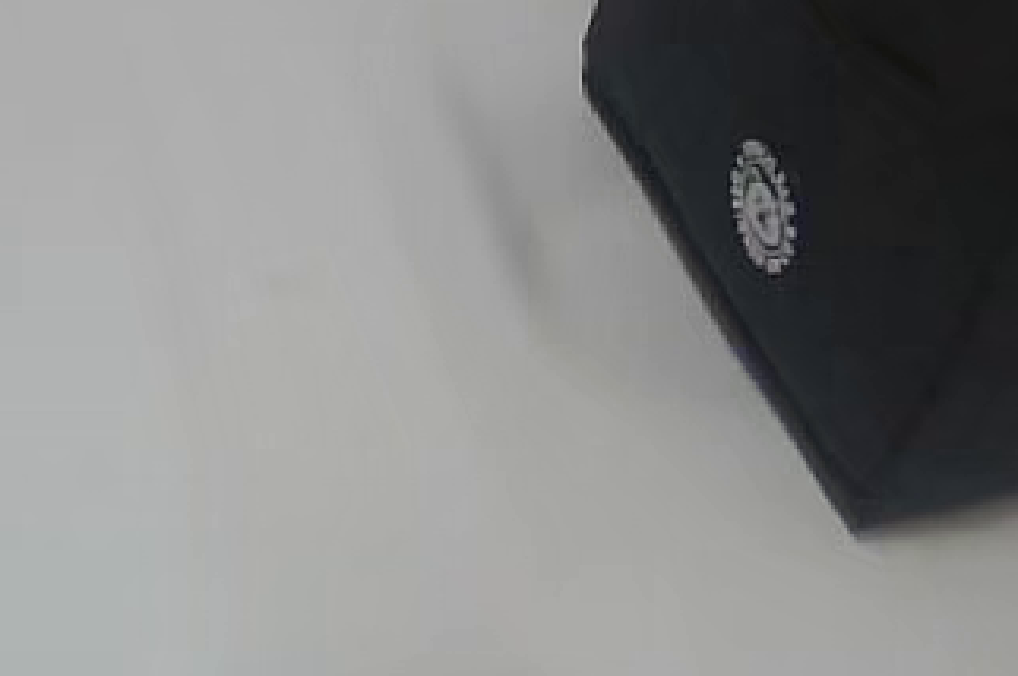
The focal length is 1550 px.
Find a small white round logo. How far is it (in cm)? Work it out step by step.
Pixel: (769, 203)
Endpoints: (756, 139), (771, 277)
Size in the image = √((771 - 756)² + (277 - 139)²) = 139 px
Real size ≈ 3.7 cm
Depth = focal length · real size / size in the image = 1550 · 3.7 / 139 = 41.3 cm
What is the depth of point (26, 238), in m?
0.509
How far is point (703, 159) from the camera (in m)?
0.450
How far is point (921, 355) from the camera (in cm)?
37.5
